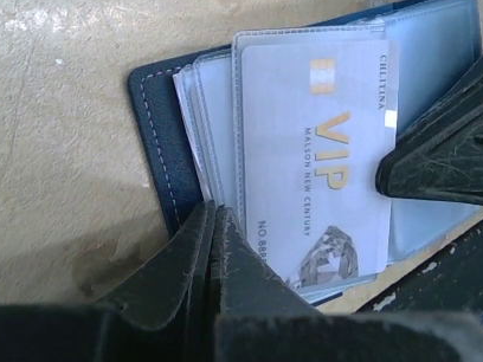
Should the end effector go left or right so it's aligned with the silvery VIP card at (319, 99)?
right
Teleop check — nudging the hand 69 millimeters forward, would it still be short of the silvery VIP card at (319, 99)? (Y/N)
N
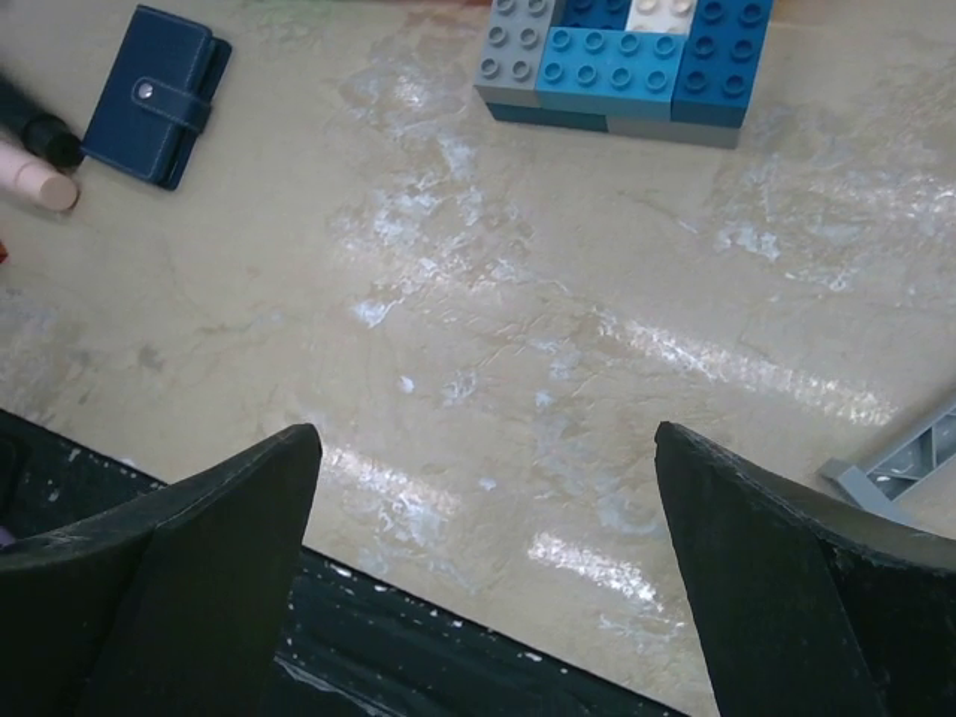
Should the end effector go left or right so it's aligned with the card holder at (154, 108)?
left
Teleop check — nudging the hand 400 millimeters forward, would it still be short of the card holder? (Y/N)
N
